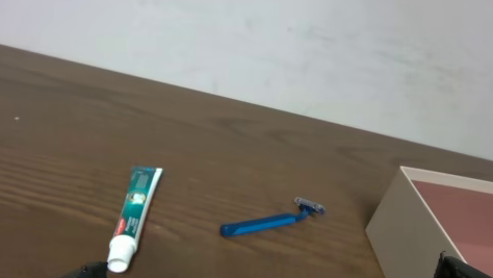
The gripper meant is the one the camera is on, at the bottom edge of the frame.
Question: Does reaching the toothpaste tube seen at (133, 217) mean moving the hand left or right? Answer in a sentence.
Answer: Compared with the jaws, the toothpaste tube seen at (133, 217) is off to the left.

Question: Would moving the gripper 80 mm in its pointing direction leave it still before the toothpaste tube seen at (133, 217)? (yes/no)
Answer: Yes

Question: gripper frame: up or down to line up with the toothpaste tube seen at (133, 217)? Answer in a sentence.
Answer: In the end effector's frame, pointing straight at the toothpaste tube seen at (133, 217) requires the gripper to move down.

